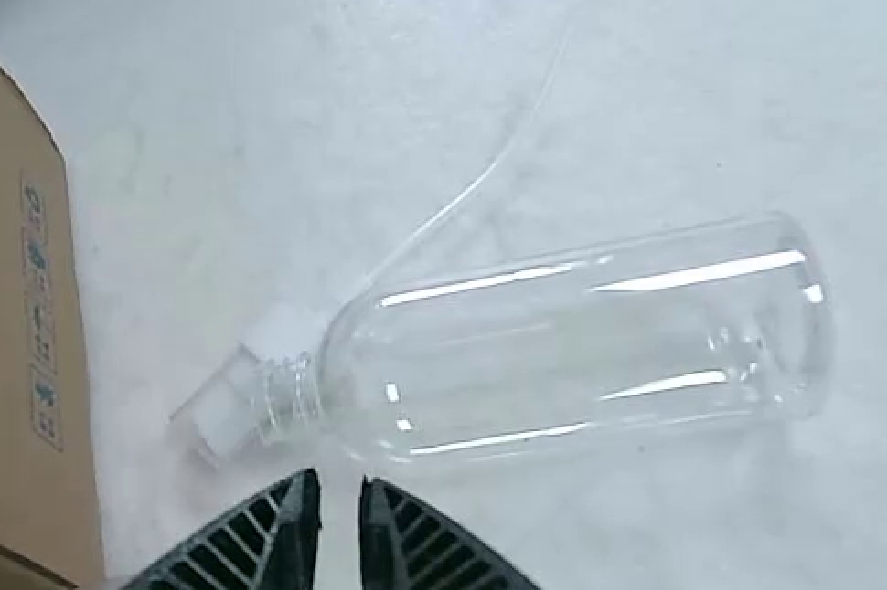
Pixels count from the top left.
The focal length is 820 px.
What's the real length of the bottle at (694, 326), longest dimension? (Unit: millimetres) 154 millimetres
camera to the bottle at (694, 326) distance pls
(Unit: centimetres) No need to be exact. 20 centimetres
